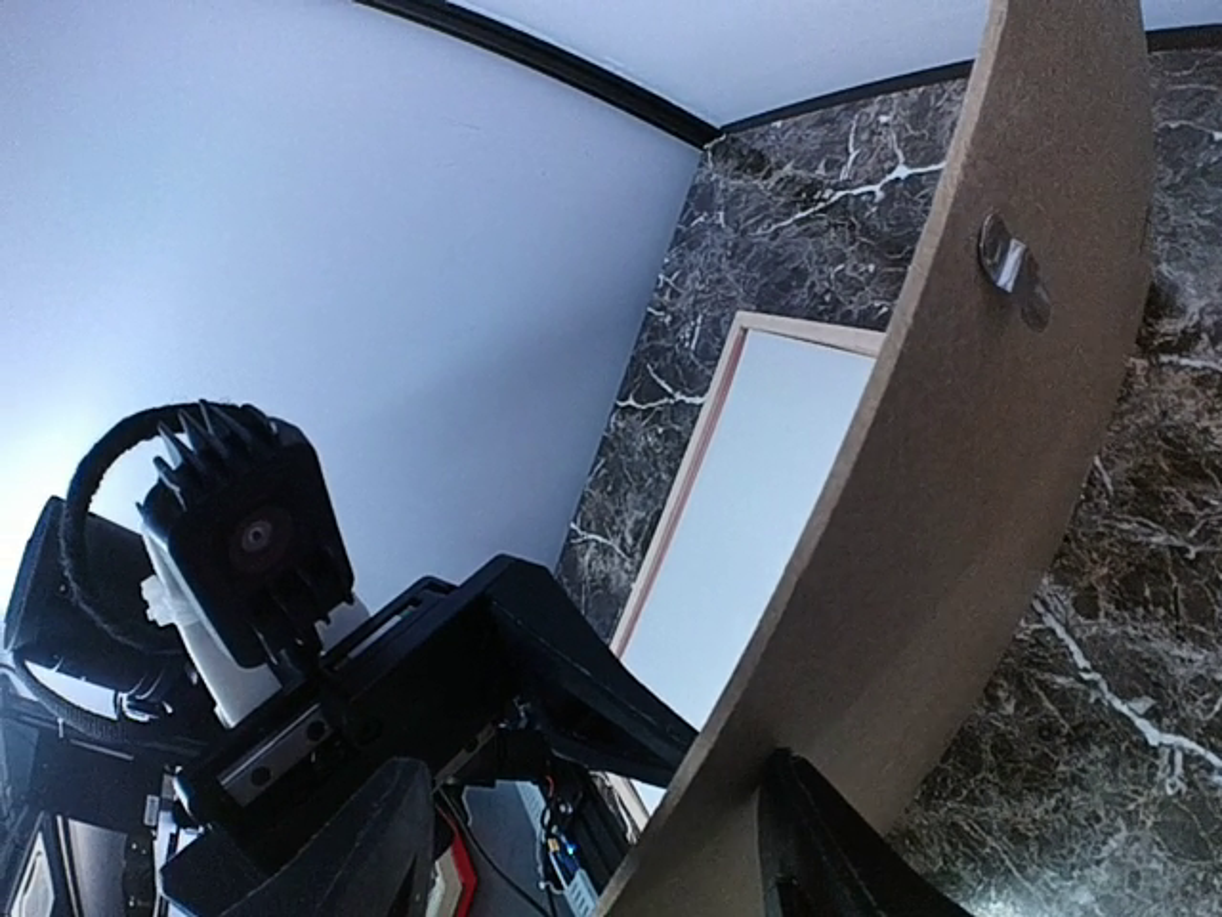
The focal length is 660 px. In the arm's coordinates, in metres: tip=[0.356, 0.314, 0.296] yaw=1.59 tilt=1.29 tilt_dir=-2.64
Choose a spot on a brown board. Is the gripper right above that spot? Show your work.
Brown board: pixel (940, 516)
Where the gripper would land: (1122, 739)
Offset right in the image ~ 0.053 m (as if seen from straight overhead; perspective puts the point's pixel left of the landing spot)
Offset up in the image ~ 0.032 m
Image right, in the arm's axes = (cos(yaw), sin(yaw)) = (cos(1.59), sin(1.59)) = (-0.019, 1.000)
Image up, in the arm's axes = (-sin(yaw), cos(yaw)) = (-1.000, -0.019)
Move = offset right * image right + offset up * image up = 0.053 * (-0.019, 1.000) + 0.032 * (-1.000, -0.019) = (-0.033, 0.052) m
New position = tip + move = (0.356, 0.314) + (-0.033, 0.052) = (0.323, 0.366) m
Distance to move = sqrt((-0.033)**2 + 0.052**2) = 0.062 m
Lined up (within 0.02 m)? 0.062 >= 0.02, so no
